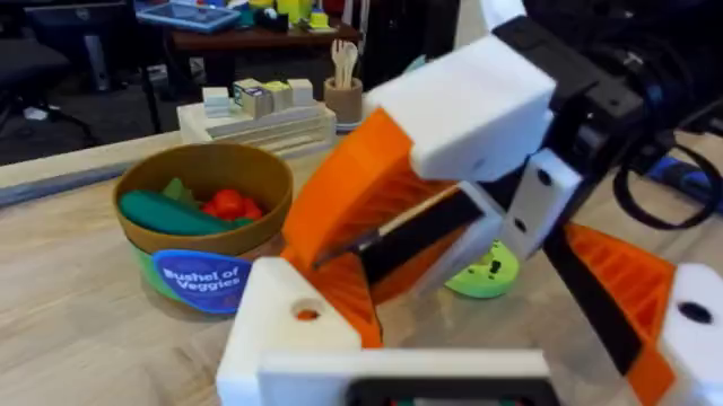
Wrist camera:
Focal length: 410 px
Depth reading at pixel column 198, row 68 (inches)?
107.7 in.
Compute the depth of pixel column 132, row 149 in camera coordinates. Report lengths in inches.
21.5 in.
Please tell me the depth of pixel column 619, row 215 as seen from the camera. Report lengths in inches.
20.6 in.
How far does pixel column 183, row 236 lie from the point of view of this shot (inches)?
11.3 in.
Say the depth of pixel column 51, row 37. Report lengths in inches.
95.9 in.
